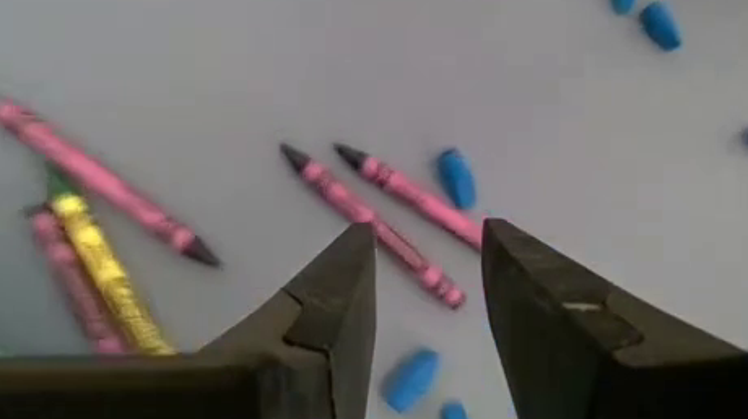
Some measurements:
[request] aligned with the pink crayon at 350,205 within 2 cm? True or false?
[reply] false
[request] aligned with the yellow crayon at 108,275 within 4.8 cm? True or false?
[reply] false
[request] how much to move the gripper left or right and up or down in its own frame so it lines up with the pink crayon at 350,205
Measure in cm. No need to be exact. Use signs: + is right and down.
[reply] [-2, 3]
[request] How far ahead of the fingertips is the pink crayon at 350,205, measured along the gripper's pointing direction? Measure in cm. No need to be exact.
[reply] 9
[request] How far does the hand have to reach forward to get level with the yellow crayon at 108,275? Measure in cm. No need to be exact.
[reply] 6
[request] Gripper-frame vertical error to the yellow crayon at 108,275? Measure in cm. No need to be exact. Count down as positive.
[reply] 4
